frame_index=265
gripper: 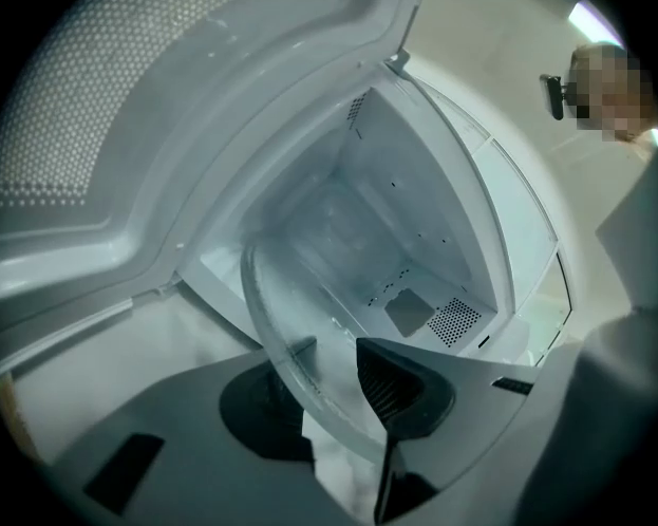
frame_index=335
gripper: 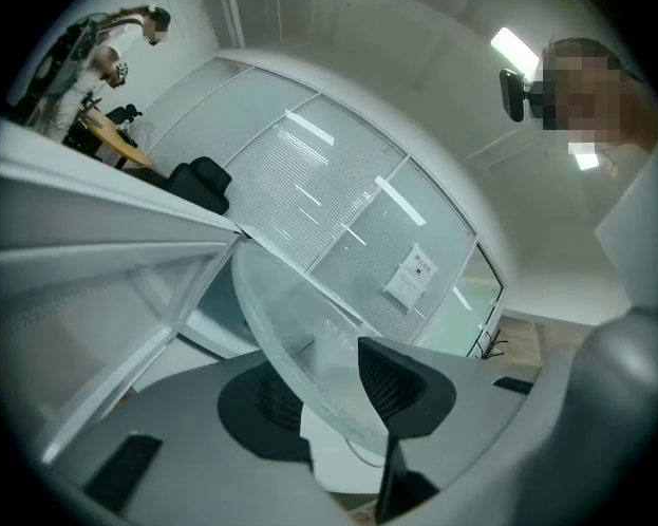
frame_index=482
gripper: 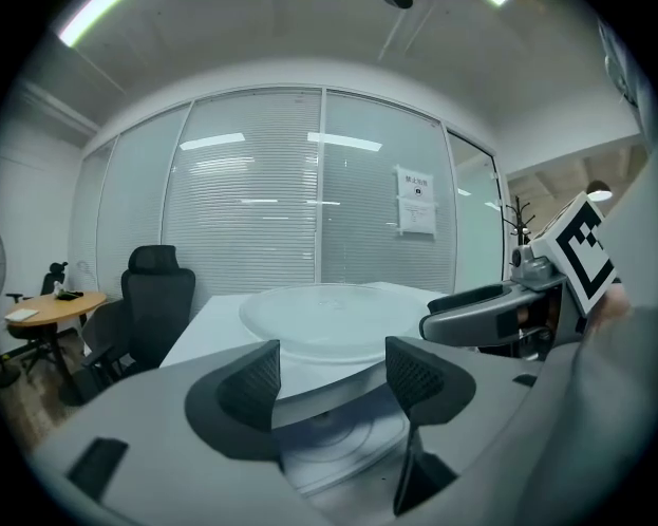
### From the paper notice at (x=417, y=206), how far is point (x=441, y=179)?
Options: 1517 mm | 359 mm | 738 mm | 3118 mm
359 mm

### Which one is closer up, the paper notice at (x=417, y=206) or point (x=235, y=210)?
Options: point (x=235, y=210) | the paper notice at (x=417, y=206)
point (x=235, y=210)

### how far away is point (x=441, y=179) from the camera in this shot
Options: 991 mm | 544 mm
991 mm

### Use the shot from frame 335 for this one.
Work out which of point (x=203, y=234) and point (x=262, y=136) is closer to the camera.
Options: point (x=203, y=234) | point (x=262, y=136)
point (x=203, y=234)

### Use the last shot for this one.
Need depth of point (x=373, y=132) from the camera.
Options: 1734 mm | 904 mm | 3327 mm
904 mm

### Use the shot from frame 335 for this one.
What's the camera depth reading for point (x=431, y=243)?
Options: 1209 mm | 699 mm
1209 mm

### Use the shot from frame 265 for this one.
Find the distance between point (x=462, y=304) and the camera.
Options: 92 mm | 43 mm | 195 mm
195 mm

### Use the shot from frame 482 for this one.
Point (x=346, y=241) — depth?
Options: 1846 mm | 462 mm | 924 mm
924 mm

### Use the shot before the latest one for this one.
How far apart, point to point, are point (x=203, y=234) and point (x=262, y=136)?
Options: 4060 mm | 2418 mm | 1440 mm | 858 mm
1440 mm

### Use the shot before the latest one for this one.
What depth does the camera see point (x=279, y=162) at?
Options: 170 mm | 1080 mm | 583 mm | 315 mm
1080 mm

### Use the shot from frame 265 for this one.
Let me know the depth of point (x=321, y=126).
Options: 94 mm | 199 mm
94 mm

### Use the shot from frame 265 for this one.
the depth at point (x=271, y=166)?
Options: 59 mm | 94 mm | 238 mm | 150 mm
94 mm

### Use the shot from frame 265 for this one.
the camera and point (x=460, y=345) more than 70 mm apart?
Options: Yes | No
Yes

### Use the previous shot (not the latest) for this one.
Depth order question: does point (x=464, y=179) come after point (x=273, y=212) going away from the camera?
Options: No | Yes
Yes

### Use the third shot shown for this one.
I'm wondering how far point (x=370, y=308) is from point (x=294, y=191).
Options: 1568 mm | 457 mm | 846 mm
846 mm

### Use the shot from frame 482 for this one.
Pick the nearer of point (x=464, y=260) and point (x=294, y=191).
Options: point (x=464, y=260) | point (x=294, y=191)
point (x=294, y=191)

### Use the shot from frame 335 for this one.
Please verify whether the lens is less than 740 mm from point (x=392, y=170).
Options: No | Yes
No

